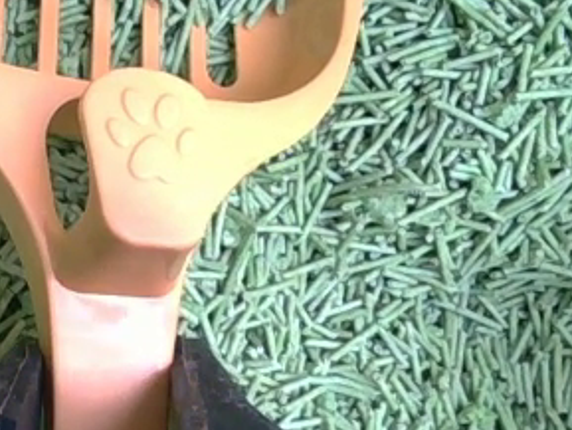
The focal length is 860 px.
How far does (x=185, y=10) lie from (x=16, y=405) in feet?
0.287

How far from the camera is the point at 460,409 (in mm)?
200

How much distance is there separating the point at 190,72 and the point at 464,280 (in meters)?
0.083

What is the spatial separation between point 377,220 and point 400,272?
1.4cm

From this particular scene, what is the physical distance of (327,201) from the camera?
0.622 ft

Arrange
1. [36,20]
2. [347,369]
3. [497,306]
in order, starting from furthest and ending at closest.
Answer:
[497,306], [347,369], [36,20]

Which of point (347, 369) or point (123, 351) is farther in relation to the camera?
point (347, 369)

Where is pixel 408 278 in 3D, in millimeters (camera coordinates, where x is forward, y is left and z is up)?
(200, -27, -14)

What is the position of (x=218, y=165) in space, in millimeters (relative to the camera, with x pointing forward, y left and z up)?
(127, 10, 7)

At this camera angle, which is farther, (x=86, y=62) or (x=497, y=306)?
(x=497, y=306)

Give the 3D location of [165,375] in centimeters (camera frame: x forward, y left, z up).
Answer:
(12.6, 1.8, -2.4)

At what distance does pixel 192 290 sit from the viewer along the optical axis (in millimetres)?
172

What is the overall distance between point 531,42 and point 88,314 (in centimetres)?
12.0

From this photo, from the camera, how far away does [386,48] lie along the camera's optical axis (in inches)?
7.71

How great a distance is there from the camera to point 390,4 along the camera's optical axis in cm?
19.6

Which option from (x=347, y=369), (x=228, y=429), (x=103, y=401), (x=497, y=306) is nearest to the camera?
(x=228, y=429)

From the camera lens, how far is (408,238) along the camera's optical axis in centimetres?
19.9

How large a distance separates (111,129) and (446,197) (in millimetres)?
92

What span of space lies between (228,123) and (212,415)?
0.160 feet

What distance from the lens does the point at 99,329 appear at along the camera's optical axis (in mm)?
124

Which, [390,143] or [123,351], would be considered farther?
[390,143]

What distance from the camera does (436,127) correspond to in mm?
193

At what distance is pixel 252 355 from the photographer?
0.583 ft
